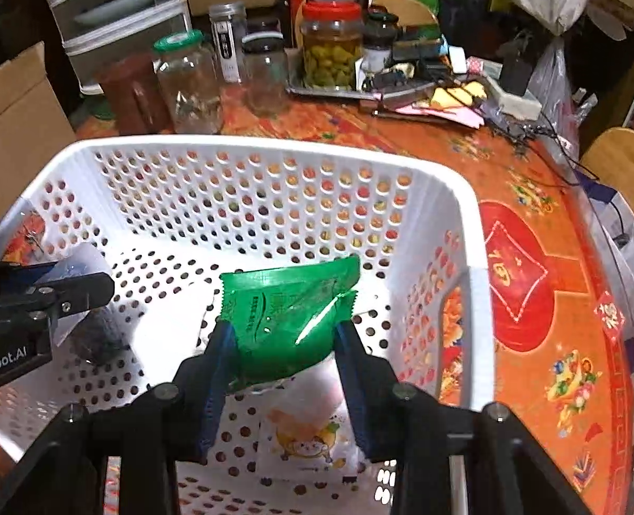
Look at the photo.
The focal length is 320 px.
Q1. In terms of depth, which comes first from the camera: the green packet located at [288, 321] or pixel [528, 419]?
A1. green packet located at [288, 321]

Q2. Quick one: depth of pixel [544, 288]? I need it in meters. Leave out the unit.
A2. 0.270

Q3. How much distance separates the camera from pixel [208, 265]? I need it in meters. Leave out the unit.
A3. 0.272

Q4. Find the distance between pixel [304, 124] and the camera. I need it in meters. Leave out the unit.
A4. 0.415

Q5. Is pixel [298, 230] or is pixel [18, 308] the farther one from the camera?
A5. pixel [298, 230]

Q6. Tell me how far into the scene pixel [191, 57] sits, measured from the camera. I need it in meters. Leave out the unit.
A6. 0.308

